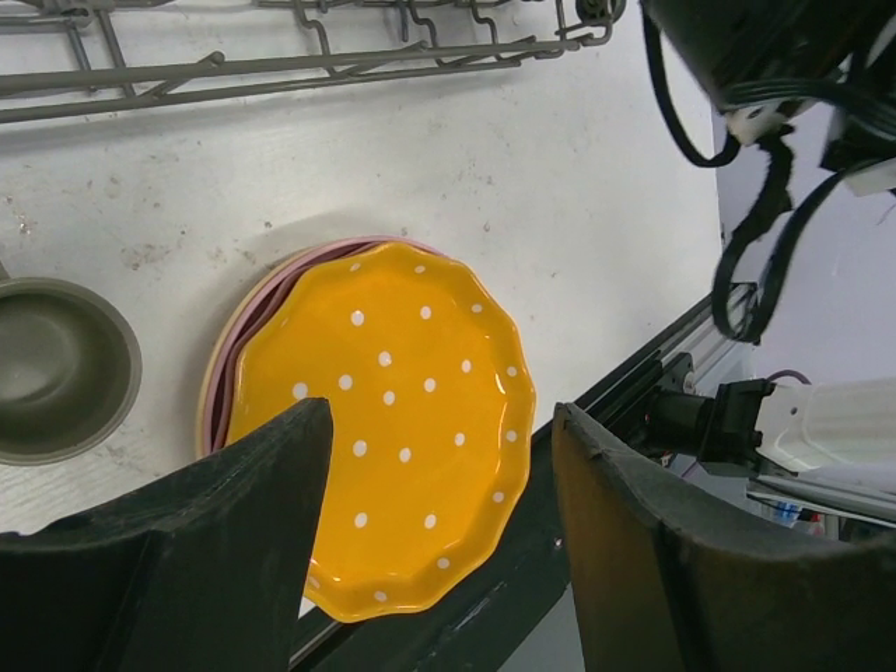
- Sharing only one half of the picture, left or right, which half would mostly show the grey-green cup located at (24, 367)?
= left
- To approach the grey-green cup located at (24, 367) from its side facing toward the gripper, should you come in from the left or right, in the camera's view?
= right
